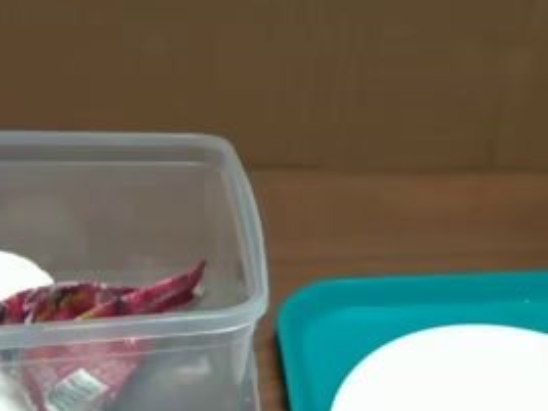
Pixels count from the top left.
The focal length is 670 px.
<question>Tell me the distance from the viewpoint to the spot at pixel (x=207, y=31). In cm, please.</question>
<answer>The spot at pixel (x=207, y=31) sits about 57.1 cm away.</answer>
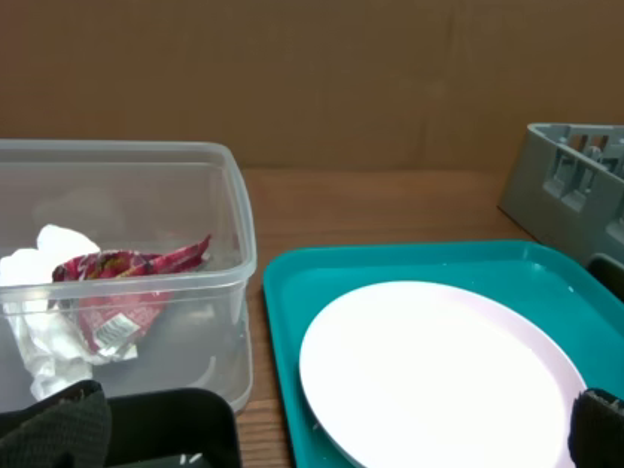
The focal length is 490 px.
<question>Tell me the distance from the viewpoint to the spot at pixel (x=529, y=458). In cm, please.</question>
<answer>The spot at pixel (x=529, y=458) sits about 26.8 cm away.</answer>
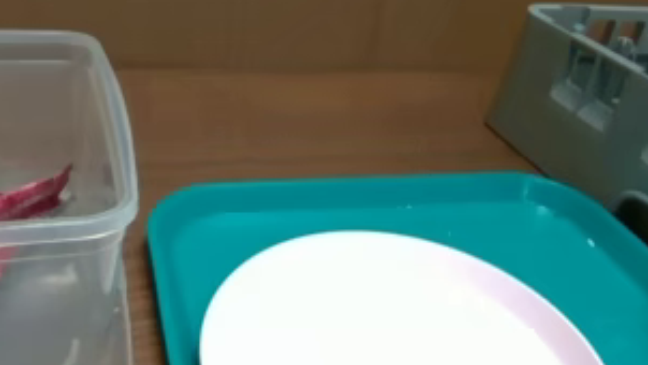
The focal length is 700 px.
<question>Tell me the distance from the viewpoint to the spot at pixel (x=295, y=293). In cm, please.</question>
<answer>The spot at pixel (x=295, y=293) sits about 35.5 cm away.</answer>
